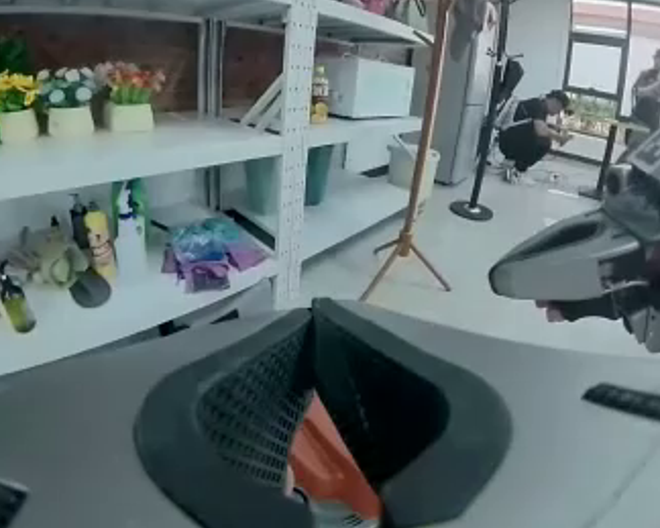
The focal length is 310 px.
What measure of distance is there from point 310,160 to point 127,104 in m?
0.78

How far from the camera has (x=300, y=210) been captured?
1.02 m

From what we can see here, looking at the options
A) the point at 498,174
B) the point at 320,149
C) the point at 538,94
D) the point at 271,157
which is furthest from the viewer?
the point at 538,94

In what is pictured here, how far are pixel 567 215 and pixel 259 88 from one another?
244.7cm

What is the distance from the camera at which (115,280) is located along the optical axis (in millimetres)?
827

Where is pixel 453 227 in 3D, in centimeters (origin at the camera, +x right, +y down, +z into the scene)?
(74.7, -19.6, 182.5)

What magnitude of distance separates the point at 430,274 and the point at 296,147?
0.86 meters

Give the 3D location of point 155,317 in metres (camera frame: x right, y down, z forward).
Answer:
(-0.450, 0.160, 0.775)

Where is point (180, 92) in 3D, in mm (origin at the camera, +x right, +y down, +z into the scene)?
(-651, -698, 1082)

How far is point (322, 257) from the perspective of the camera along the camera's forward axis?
1.44 meters

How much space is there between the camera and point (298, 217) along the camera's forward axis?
1028mm

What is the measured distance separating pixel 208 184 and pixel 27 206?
2.477ft

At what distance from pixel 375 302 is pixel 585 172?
13.915 feet

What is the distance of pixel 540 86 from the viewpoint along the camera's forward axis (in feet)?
12.61

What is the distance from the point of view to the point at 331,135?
3.238 ft

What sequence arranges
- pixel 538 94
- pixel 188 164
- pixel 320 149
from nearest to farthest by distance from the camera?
pixel 188 164 → pixel 320 149 → pixel 538 94

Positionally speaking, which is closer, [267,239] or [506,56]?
[267,239]

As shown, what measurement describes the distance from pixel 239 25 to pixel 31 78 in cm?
91.4

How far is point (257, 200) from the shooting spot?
1.28 meters

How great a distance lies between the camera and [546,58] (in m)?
3.56

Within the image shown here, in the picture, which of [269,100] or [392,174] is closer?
[269,100]

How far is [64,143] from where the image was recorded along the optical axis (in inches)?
21.78

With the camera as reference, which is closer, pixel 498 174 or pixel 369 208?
pixel 369 208
